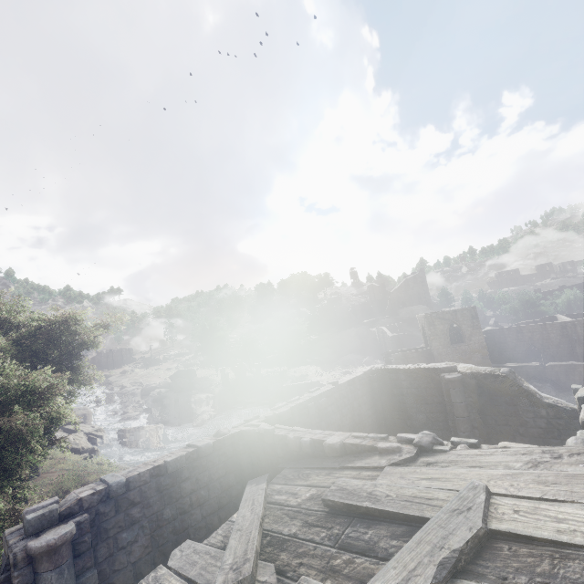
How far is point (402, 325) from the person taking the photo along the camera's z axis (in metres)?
65.1

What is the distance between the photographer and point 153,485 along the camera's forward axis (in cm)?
802

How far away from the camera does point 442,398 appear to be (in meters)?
14.9

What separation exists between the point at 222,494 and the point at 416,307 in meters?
73.1

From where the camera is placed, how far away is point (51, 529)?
247 inches

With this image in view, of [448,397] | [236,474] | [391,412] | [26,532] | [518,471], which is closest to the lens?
[518,471]

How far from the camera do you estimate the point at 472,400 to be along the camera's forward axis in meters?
13.7

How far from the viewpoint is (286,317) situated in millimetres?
66188

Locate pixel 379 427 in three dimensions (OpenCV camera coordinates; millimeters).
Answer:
(5008, 7788, 16781)

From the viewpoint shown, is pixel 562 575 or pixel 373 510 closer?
pixel 562 575

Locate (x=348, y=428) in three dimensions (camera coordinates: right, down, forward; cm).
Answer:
(281, 684, 1464)

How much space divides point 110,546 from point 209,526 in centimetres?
272

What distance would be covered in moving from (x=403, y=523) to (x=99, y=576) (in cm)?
726

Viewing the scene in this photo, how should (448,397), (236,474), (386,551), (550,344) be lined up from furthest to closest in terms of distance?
1. (550,344)
2. (448,397)
3. (236,474)
4. (386,551)

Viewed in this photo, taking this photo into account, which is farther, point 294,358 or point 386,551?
point 294,358

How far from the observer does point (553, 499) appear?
3873 millimetres

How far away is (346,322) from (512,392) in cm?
6532

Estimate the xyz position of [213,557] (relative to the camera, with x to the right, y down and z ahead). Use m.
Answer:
(-1.54, 5.18, 5.70)

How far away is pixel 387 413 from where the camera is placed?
55.2 feet

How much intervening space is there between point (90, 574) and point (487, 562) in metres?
7.99

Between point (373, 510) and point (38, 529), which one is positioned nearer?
point (373, 510)

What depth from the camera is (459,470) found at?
17.1 feet

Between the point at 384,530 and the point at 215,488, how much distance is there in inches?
255
